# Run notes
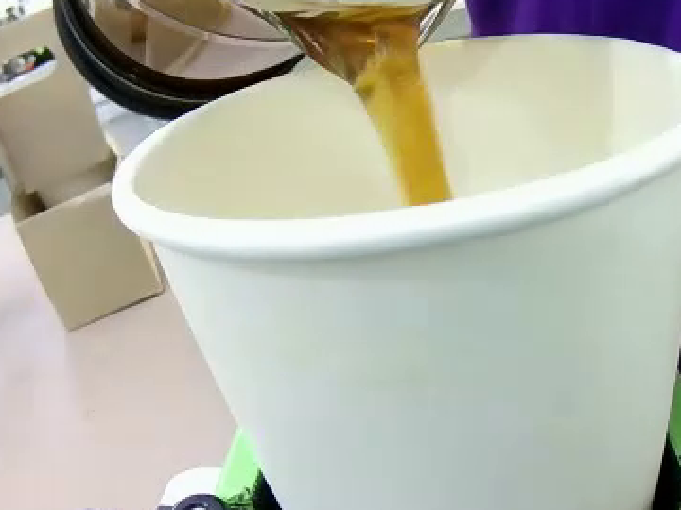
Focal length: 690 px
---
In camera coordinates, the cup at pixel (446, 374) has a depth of 2.7 inches.
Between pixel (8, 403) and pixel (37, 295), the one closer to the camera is pixel (8, 403).
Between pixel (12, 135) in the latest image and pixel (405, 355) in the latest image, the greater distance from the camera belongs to pixel (12, 135) in the latest image.
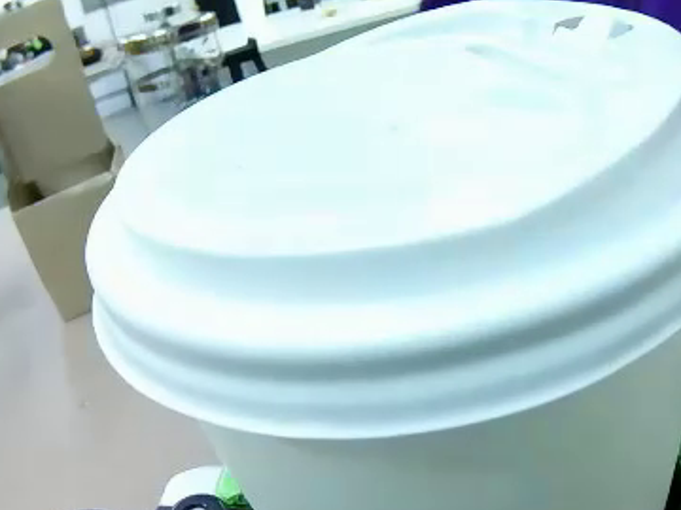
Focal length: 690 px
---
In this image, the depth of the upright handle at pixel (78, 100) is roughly 20.4 inches.
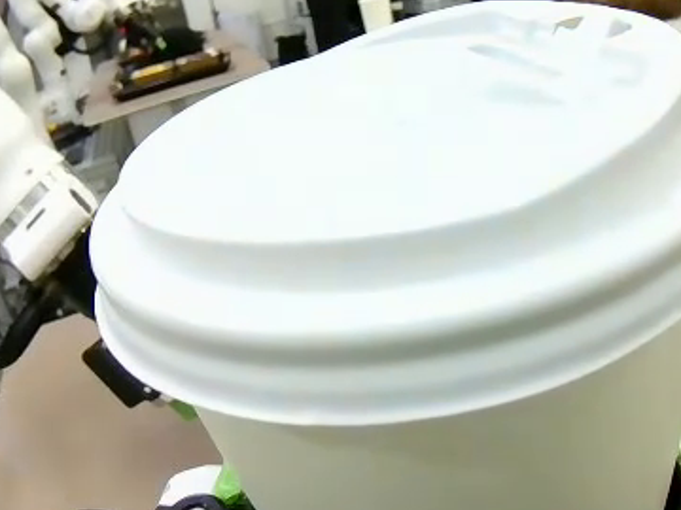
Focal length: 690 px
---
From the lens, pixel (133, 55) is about 90.6 inches away.
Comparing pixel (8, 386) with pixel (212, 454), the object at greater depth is pixel (8, 386).
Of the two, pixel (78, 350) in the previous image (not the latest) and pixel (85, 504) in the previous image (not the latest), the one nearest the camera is pixel (85, 504) in the previous image (not the latest).
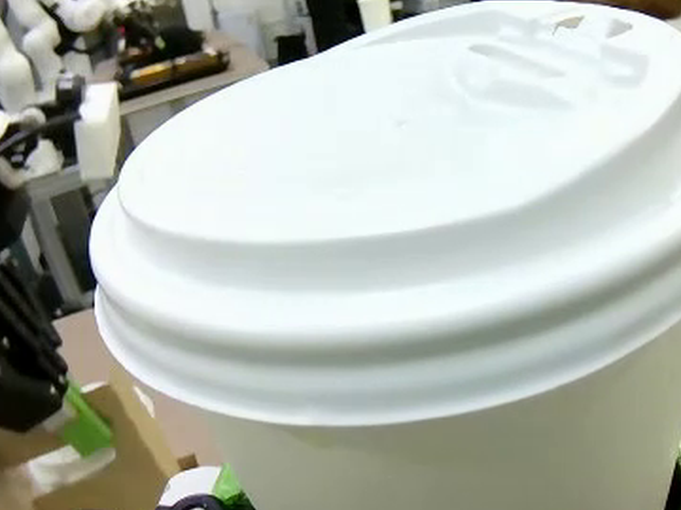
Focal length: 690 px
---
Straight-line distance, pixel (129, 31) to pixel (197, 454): 74.1 inches.
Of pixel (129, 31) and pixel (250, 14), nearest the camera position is pixel (129, 31).
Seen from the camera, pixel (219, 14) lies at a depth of 224.0 inches.
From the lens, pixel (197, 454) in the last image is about 25.1 inches away.
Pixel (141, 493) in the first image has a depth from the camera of 12.3 inches.
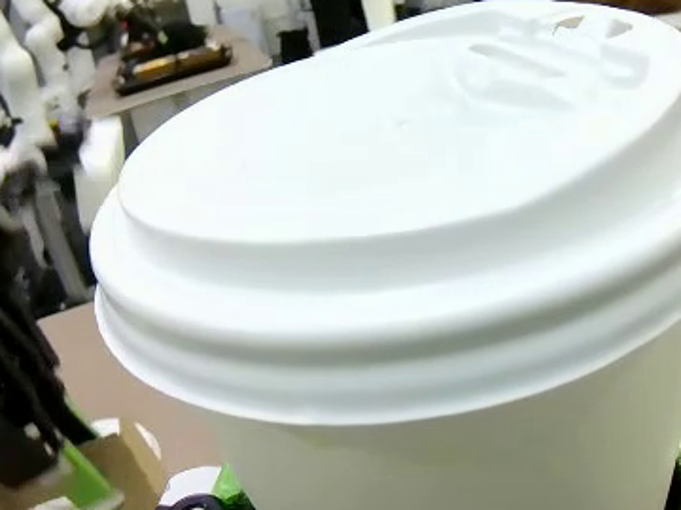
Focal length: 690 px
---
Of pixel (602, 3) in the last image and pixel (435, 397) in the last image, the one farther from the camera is pixel (602, 3) in the last image.
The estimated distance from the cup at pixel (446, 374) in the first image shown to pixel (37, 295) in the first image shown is 22.4 inches.
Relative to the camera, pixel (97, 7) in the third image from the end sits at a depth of 78.9 inches.
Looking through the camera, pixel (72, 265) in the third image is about 19.8 inches away.
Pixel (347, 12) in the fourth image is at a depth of 168.2 inches.
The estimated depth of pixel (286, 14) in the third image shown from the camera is 224.9 inches.
